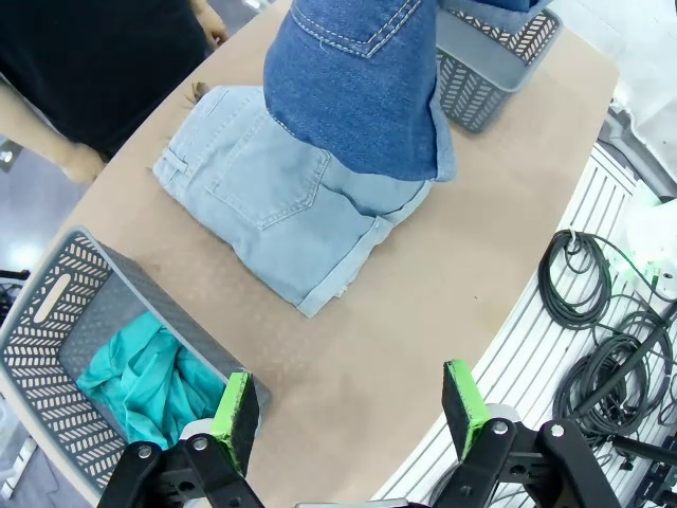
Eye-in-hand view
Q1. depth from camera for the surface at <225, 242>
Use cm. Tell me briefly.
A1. The estimated depth of the surface at <225, 242> from the camera is 48 cm.

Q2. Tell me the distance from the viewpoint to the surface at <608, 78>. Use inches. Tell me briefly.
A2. The z-distance from the camera to the surface at <608, 78> is 22 in.

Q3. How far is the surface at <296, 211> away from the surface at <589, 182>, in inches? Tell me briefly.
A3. distance from the surface at <296, 211> to the surface at <589, 182> is roughly 24 in

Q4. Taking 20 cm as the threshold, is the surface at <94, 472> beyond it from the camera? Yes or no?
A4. yes

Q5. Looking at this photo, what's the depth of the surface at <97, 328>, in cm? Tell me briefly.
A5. The camera sees the surface at <97, 328> at a depth of 45 cm.

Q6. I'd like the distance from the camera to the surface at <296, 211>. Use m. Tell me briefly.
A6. In this image, the depth of the surface at <296, 211> is roughly 0.41 m.

